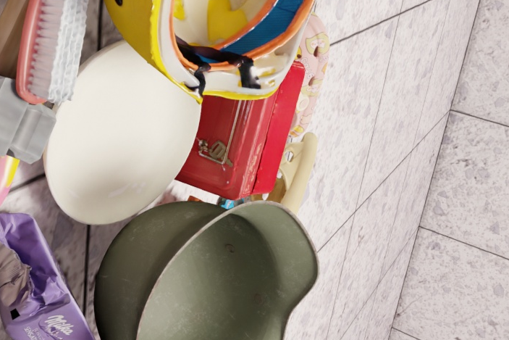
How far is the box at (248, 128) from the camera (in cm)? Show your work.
Endpoints: (295, 61), (248, 196)
Actual size: about 15.6 cm
Size in pixels = sqrt((295 - 248)^2 + (196 - 61)^2) = 143 px
Focal length: about 660 px
Distance from the camera = focal length * actual size / size in pixels = 660 * 15.6 / 143 = 72.0 cm
